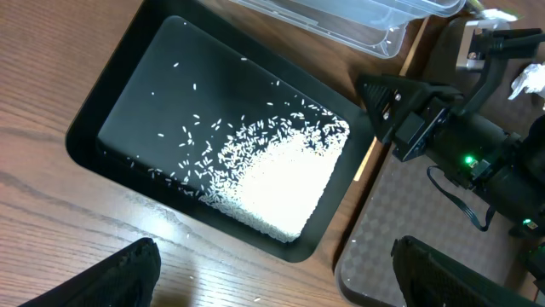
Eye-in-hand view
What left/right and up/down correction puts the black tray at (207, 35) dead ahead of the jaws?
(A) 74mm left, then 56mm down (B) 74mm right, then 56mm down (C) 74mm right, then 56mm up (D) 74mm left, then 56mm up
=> (D) 74mm left, then 56mm up
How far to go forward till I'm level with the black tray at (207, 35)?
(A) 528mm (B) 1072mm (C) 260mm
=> (C) 260mm
